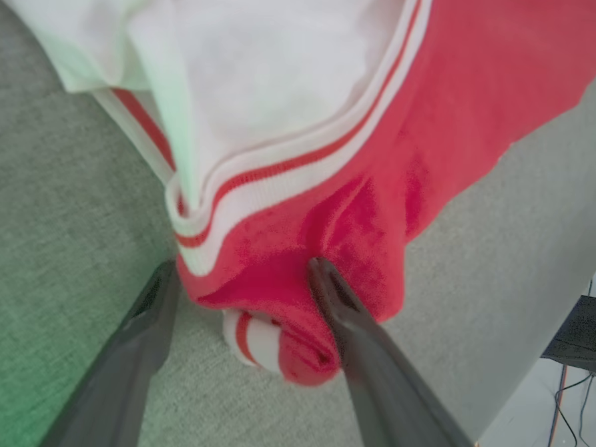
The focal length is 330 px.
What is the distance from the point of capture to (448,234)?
0.18 m

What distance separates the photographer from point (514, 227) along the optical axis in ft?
0.73

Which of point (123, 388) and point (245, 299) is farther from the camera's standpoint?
point (245, 299)

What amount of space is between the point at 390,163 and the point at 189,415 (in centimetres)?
11.9

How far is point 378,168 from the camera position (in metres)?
0.13

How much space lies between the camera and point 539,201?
0.24 metres

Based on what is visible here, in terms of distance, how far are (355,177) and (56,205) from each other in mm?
100

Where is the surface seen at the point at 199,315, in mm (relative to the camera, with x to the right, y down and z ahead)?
(-34, 32, 113)

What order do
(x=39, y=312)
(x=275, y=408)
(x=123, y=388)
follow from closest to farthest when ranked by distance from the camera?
(x=123, y=388) → (x=39, y=312) → (x=275, y=408)

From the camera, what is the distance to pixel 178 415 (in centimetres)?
11.2

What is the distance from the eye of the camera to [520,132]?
20.1 cm

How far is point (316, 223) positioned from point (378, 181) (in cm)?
2.8

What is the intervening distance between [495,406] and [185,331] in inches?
9.85

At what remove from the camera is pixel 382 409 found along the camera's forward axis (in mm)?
66

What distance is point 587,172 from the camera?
11.06 inches

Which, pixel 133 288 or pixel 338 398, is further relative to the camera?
pixel 338 398

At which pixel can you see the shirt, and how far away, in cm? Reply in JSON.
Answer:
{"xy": [455, 109], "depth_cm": 15.7}

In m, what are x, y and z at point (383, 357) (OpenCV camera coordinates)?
(0.017, 0.028, 0.072)
